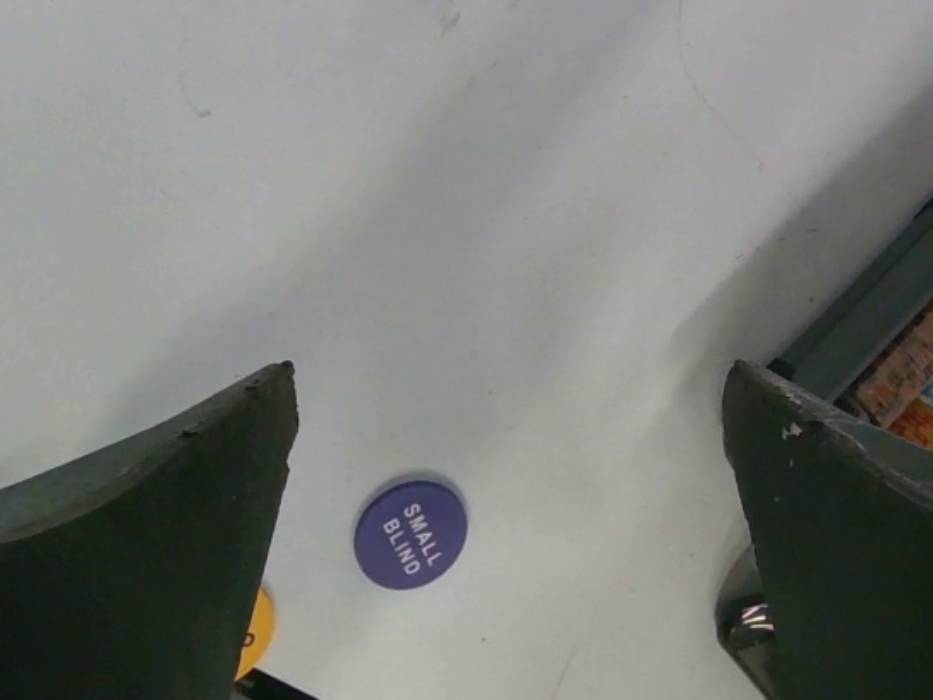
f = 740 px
[request] How wide does the hand have to open to take the blue button at <410, 534>?
Options: 4.8cm | 1.5cm | 2.7cm
[reply] 4.8cm
[request] Along the viewing direction, how far away is the blue button at <410, 534>?
Options: 68.8cm | 45.8cm | 30.5cm
[reply] 30.5cm
